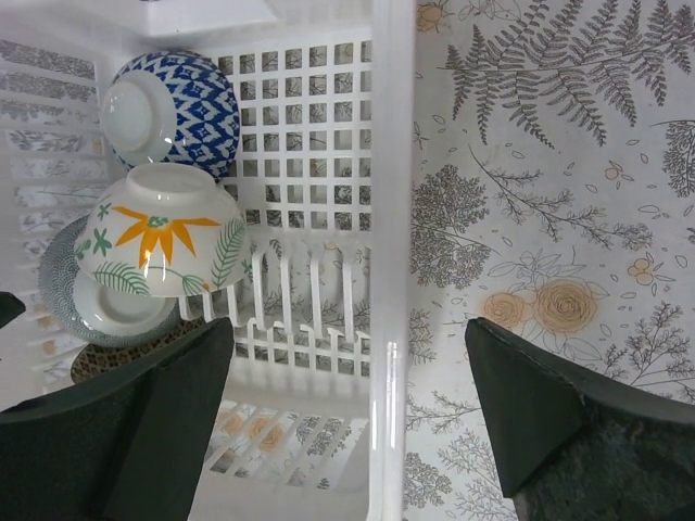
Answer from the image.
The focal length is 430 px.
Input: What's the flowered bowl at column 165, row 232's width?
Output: About 3.9 in.
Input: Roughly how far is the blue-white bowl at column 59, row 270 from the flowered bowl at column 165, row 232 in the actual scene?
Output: About 4.3 in.
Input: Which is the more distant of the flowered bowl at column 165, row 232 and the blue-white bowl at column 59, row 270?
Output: The blue-white bowl.
